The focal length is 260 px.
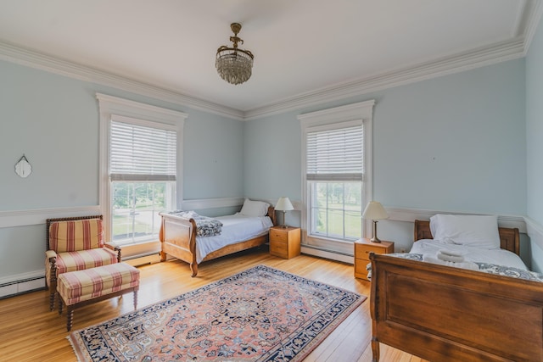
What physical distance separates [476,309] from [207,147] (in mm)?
4603

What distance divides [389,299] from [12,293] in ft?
13.7

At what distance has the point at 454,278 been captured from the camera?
1641 mm

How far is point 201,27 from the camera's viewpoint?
265cm

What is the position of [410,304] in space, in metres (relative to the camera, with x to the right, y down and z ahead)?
(0.99, 0.88, 1.82)

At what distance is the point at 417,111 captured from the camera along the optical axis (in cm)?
361

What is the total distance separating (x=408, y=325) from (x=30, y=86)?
4.73 meters

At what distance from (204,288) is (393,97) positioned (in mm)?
3782

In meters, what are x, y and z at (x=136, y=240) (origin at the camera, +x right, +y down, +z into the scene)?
(-2.19, 0.96, 4.14)

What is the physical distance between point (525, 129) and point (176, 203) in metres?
4.97

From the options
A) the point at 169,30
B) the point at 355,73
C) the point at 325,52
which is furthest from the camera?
the point at 355,73

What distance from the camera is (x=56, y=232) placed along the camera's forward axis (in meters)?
3.16

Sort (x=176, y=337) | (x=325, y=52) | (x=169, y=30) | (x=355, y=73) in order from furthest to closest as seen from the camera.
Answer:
(x=355, y=73) > (x=325, y=52) > (x=169, y=30) > (x=176, y=337)

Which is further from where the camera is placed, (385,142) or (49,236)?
(385,142)

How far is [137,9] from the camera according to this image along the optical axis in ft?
7.83

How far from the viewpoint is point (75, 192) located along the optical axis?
11.5 feet

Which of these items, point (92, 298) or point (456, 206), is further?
point (456, 206)

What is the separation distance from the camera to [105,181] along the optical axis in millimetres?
3752

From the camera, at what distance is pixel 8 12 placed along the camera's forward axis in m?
2.44

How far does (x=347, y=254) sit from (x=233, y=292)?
2.05 meters

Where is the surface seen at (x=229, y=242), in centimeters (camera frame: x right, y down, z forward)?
(-69, 100, 418)

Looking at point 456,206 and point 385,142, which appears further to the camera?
point 385,142

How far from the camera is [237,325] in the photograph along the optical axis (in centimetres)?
242
